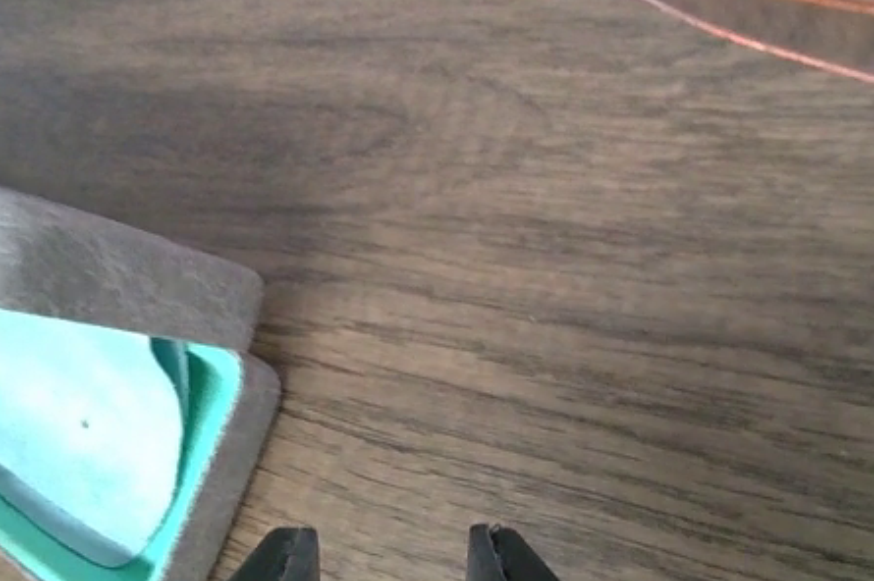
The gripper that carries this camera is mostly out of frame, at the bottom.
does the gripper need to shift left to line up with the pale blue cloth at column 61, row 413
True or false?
true
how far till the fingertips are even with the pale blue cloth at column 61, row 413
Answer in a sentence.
Counting only the direction the gripper points, the pale blue cloth at column 61, row 413 is ahead of the jaw tips by 3.9 in.
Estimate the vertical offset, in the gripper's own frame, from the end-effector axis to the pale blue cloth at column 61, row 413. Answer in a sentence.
The TCP, moving up or down in the gripper's own frame to center on the pale blue cloth at column 61, row 413, needs to go 1.7 in down.
